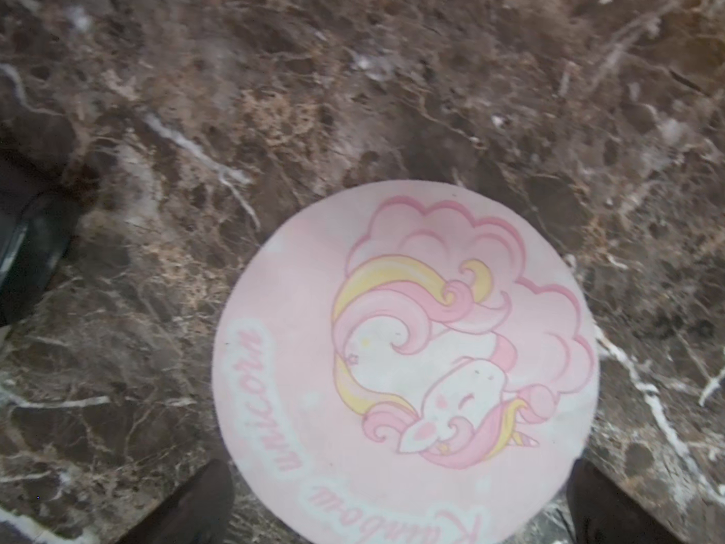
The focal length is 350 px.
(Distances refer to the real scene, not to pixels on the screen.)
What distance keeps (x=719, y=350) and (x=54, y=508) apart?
13.10 inches

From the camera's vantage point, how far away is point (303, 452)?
169mm

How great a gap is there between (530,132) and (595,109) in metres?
0.029

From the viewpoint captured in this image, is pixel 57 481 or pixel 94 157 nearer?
pixel 94 157

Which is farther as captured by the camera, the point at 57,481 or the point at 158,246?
the point at 57,481

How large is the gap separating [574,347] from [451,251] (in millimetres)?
72

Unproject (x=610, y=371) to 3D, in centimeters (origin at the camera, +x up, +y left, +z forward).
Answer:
(-4.5, -12.0, 15.4)

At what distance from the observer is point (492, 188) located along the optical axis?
0.485 feet

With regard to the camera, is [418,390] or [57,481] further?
[57,481]

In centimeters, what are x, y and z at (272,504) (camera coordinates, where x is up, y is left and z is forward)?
(-10.7, 4.3, 17.4)

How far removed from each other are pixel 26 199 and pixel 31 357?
7.4 centimetres

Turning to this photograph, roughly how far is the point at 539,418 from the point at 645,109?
0.454ft

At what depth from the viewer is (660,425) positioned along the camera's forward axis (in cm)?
15.6

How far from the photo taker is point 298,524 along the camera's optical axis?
17.5 centimetres

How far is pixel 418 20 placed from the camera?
142 mm

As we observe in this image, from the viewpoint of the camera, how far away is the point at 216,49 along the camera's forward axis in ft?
0.492

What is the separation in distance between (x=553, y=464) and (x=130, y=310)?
211 millimetres

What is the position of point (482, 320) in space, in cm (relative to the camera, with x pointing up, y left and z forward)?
(-2.1, -5.5, 15.3)

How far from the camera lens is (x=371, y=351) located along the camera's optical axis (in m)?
0.159

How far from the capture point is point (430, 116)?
0.146m

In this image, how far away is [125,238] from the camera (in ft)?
0.538
